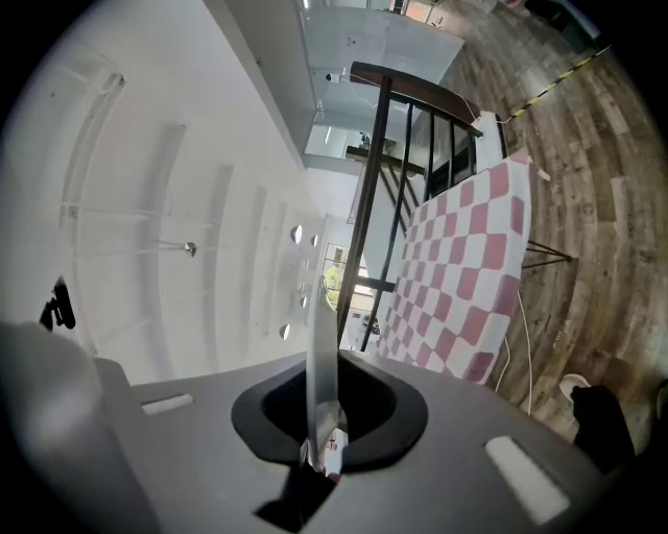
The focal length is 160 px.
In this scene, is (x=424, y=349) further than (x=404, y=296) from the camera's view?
No

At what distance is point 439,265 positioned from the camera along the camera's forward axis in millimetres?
476

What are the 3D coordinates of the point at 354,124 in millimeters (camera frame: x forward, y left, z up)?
(2974, -468, 3497)

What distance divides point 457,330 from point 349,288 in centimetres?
61.0

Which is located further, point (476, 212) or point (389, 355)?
point (389, 355)

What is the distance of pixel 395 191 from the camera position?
218.6 cm

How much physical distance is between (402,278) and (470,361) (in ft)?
1.684

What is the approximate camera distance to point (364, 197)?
832 millimetres

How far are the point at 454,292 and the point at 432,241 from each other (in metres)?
0.237

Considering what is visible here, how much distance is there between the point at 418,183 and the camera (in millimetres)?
2134

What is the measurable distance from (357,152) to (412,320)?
2442mm

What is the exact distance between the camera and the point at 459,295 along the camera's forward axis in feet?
1.188

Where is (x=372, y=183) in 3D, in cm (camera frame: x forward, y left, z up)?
(82.3, -21.3, 49.9)

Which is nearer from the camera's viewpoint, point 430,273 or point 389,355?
point 430,273

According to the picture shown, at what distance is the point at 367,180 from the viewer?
0.822 meters

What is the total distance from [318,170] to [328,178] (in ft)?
1.201

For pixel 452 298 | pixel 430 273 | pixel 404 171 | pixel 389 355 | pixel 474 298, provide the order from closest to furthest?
1. pixel 474 298
2. pixel 452 298
3. pixel 430 273
4. pixel 389 355
5. pixel 404 171

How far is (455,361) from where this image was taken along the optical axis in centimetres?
30.9

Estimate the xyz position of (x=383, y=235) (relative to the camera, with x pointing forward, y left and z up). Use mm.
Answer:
(2215, -711, 512)

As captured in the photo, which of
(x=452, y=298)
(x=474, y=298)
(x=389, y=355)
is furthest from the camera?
(x=389, y=355)

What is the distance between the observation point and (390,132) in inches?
110.30

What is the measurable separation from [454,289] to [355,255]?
552 mm

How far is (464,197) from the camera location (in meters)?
0.376
